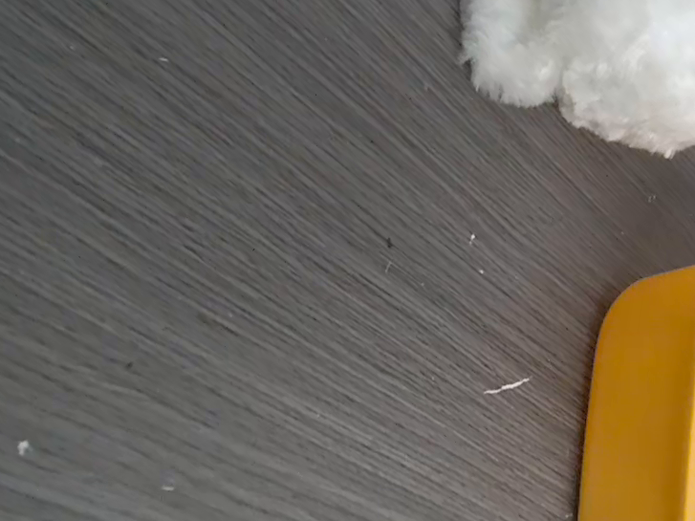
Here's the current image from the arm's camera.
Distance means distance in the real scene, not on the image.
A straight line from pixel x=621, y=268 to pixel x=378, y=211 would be 0.129 m long.
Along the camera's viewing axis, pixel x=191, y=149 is 0.209 m out.
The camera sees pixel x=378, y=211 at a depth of 0.234 m.
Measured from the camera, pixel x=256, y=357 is 0.208 m away.
